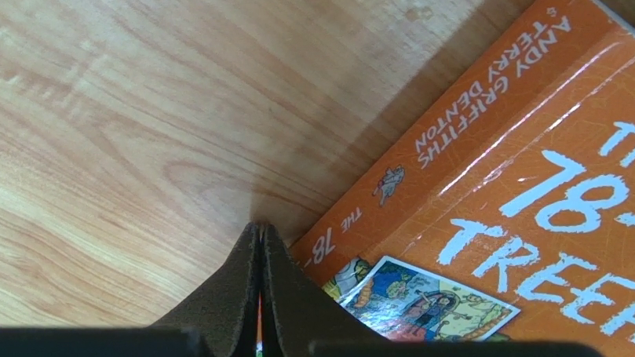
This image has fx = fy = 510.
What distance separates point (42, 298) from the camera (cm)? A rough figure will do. About 17cm
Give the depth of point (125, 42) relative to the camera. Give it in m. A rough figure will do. About 0.11m
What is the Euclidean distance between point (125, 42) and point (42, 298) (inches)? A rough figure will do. About 4in
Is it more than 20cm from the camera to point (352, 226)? No
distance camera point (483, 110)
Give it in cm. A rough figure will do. About 10cm
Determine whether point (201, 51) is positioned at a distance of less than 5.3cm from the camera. No
